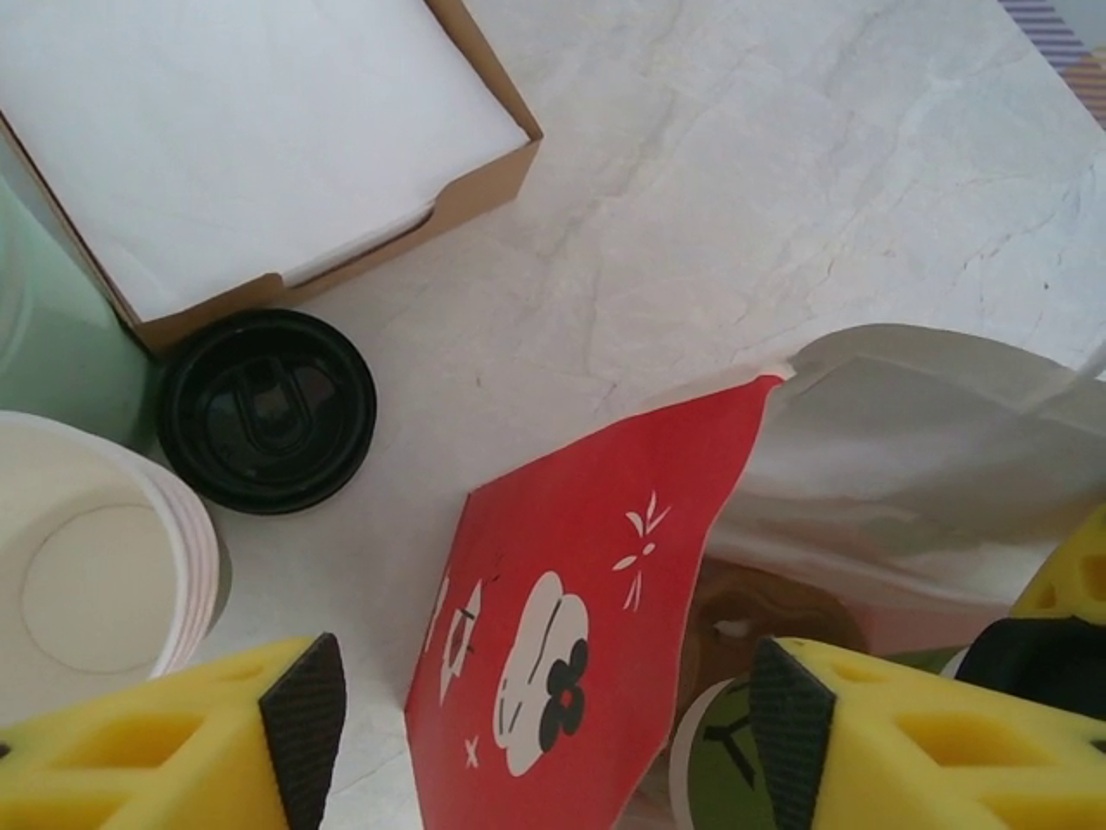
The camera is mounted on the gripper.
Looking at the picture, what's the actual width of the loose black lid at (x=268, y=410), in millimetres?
90

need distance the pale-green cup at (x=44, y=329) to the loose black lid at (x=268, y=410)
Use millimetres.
116

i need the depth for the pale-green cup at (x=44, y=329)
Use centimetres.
20

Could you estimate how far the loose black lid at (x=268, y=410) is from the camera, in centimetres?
31

